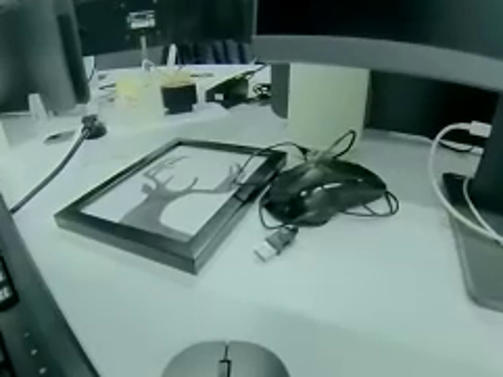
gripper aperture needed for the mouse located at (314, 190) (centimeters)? 4.9
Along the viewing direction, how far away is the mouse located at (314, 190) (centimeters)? 24.4
